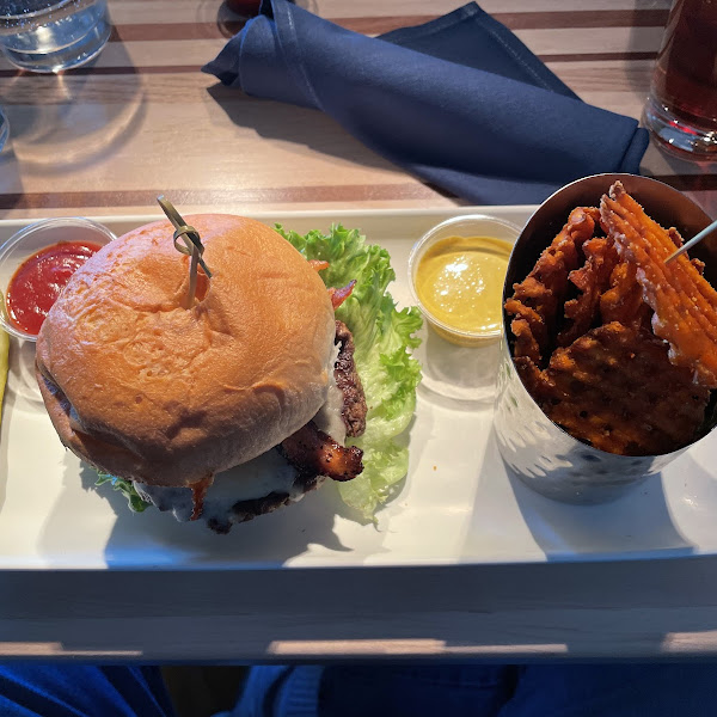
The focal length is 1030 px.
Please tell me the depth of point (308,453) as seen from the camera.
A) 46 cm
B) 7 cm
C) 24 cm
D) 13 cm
A
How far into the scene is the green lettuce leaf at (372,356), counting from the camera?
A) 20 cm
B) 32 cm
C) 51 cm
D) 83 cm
C
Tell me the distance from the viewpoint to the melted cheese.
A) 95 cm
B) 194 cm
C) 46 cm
C
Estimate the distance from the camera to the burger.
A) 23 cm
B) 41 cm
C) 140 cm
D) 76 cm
B
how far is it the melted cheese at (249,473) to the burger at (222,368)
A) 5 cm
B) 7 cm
B
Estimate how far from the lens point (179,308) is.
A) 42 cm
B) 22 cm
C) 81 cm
A
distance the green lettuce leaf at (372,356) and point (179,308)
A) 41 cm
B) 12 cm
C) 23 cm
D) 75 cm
B
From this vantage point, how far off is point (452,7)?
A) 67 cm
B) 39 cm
A
